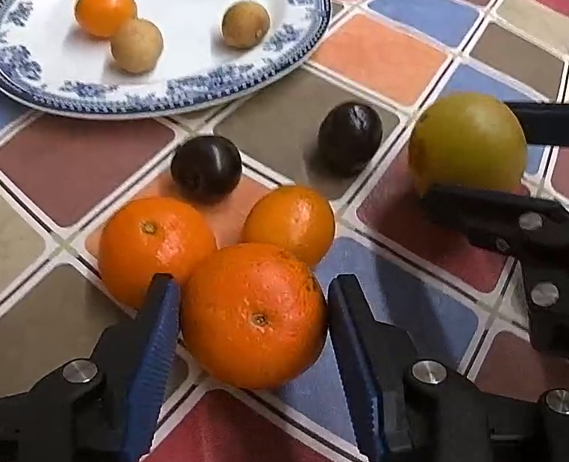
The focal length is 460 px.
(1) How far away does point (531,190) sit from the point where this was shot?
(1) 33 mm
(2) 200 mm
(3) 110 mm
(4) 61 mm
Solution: 2
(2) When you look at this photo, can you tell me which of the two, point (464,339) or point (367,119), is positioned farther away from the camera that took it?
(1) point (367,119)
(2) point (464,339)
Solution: 1
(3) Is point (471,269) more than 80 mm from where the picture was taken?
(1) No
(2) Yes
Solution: 2
